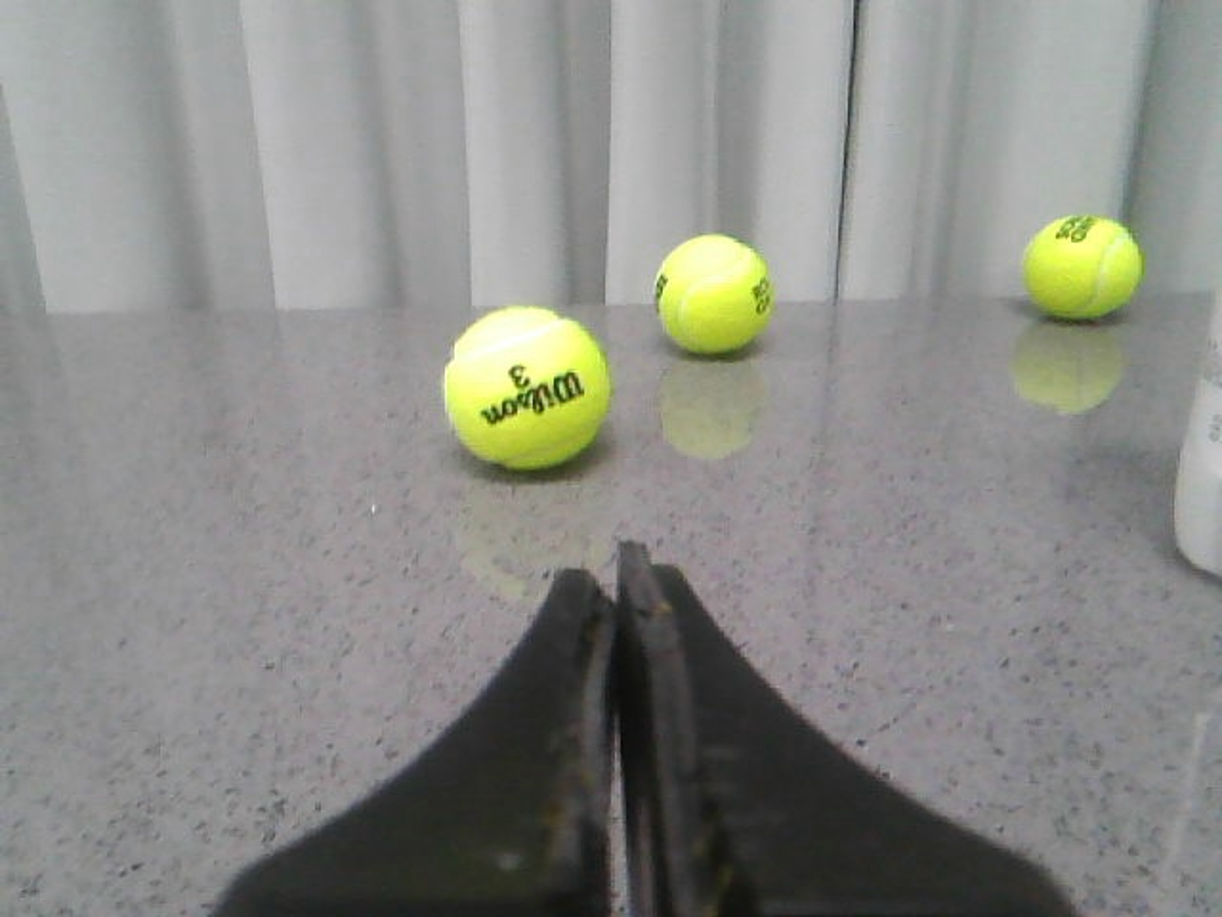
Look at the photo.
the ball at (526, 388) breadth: 7.0 centimetres
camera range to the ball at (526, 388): 37.3 centimetres
